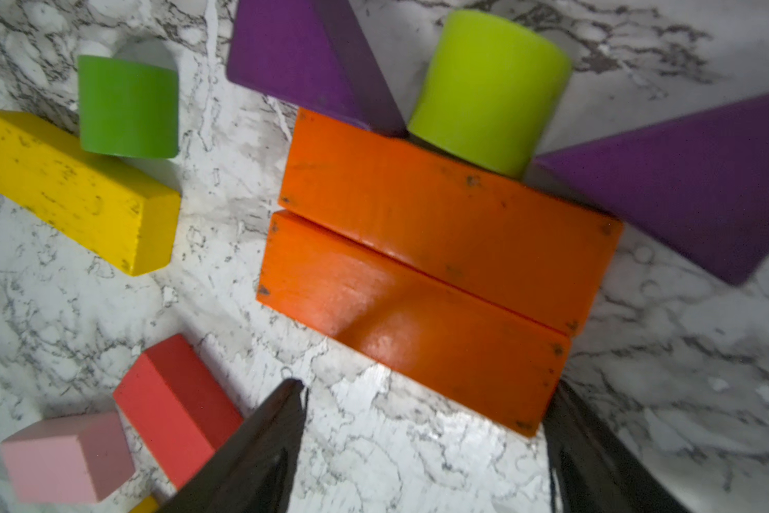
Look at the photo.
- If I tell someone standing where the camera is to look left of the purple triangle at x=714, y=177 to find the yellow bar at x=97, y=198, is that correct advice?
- yes
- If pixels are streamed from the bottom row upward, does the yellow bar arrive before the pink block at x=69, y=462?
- no
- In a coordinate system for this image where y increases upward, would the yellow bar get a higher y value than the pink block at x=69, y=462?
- yes
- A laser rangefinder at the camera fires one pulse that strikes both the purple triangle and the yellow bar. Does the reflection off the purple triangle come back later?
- no
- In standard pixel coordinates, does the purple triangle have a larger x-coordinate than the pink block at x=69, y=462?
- yes
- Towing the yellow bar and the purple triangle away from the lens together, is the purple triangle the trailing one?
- yes
